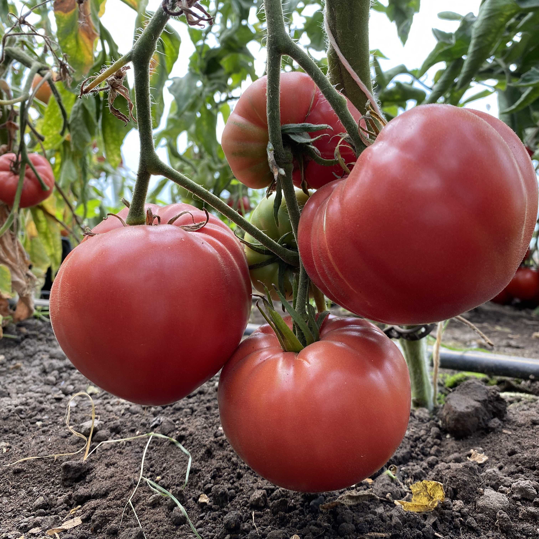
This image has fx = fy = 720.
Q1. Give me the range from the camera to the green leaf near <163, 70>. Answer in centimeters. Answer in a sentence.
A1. The camera sees the green leaf near <163, 70> at a depth of 60.4 cm.

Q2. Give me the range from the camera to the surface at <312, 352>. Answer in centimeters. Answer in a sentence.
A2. The camera sees the surface at <312, 352> at a depth of 41.1 cm.

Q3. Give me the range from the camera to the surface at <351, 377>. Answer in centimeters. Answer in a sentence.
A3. The camera sees the surface at <351, 377> at a depth of 40.1 cm.

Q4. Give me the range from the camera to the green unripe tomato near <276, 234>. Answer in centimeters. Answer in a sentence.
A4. The camera sees the green unripe tomato near <276, 234> at a depth of 49.4 cm.

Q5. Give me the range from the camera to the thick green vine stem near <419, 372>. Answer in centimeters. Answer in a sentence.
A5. The camera sees the thick green vine stem near <419, 372> at a depth of 60.0 cm.

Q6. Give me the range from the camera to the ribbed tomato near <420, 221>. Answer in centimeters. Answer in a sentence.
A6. The camera sees the ribbed tomato near <420, 221> at a depth of 35.2 cm.

